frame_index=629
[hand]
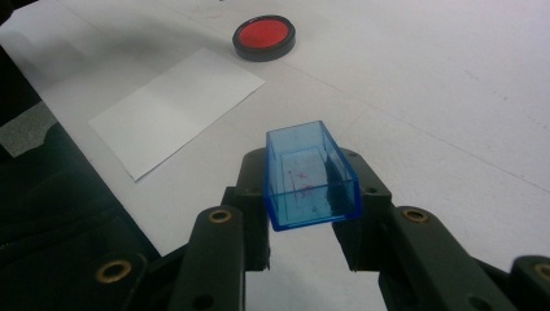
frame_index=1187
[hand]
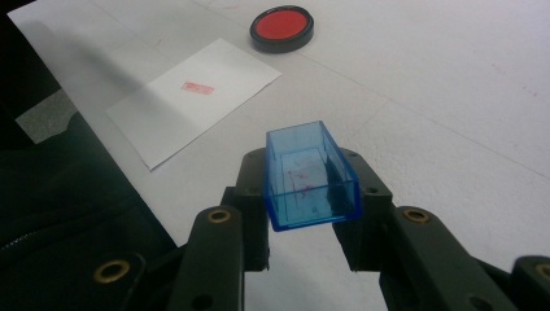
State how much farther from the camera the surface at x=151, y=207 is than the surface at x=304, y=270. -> Something like 1.6 inches.
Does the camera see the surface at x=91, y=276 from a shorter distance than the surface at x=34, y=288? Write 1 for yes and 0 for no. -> 1
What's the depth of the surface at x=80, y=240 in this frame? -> The surface at x=80, y=240 sits about 8.1 inches away.
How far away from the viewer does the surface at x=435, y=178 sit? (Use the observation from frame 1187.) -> Roughly 7.6 inches.
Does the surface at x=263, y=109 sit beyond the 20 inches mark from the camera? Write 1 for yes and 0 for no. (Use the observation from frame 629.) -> 0
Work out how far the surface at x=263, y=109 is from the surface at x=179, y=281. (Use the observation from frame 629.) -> Straight line: 8.5 inches.
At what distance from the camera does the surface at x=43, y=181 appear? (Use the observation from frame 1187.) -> The depth is 10.0 inches.
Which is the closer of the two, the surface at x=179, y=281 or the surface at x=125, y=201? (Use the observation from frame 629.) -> The surface at x=179, y=281 is the nearer one.
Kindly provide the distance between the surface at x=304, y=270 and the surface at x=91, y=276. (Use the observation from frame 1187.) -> 5.4 inches or so.
